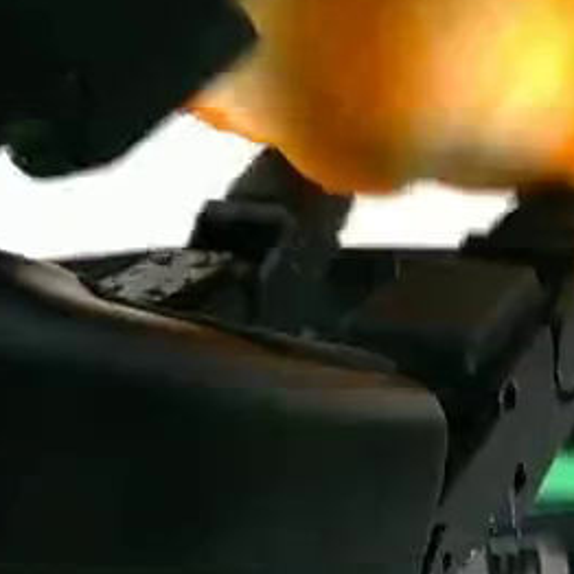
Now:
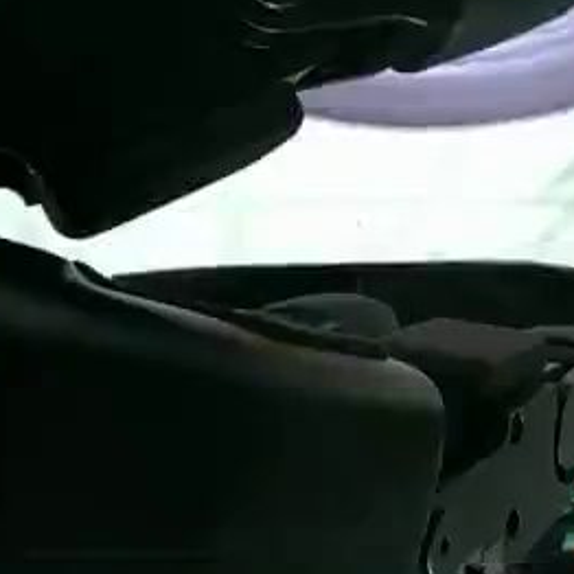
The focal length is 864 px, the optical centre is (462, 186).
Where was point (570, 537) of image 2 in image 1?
out of view
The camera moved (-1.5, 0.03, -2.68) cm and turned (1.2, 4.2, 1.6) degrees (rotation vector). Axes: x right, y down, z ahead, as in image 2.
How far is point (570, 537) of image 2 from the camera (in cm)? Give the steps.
In image 1: out of view, so can't triangulate
Depth by eye ≈ 132.6 cm
